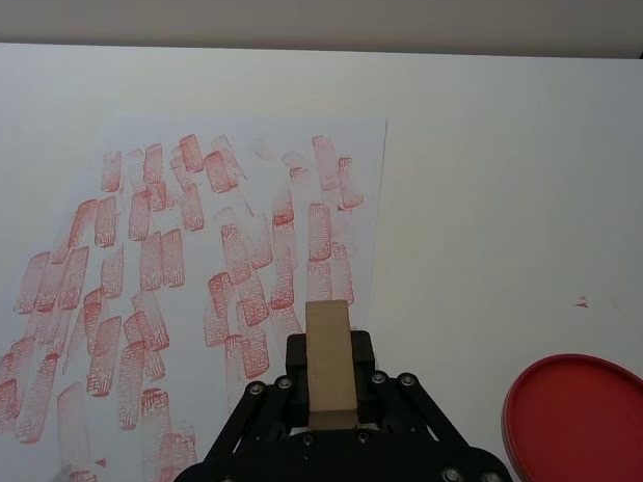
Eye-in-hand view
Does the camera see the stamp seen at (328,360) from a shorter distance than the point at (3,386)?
yes
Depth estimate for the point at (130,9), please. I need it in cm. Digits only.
36.0
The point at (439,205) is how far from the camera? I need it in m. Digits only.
0.236
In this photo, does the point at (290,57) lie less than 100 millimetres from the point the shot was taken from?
no
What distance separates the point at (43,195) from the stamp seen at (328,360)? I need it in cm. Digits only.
23.0
